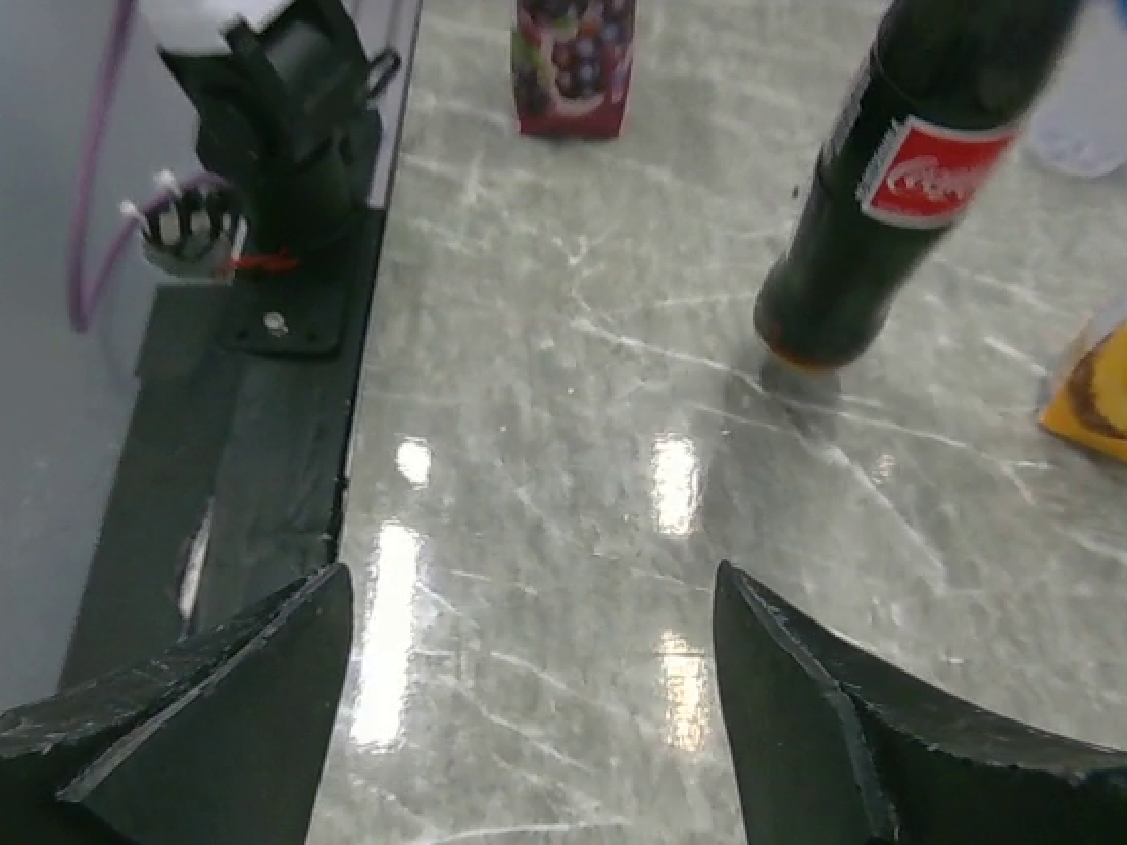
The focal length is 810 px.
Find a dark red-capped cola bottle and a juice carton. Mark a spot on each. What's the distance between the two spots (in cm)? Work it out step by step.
Dark red-capped cola bottle: at (956, 70), depth ≈ 25.7 cm
Juice carton: at (570, 60), depth ≈ 48.3 cm
Offset across the image ≈ 17.3 cm
Depth offset = 48.3 - 25.7 = 22.6 cm
Straight-line distance = √(offset across the image² + depth offset²) = √(17.3² + 22.6²) = 28.5 cm
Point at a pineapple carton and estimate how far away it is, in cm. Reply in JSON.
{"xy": [1119, 399], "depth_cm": 40.1}
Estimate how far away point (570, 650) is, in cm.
39.4
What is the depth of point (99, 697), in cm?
8.6
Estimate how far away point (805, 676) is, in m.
0.091
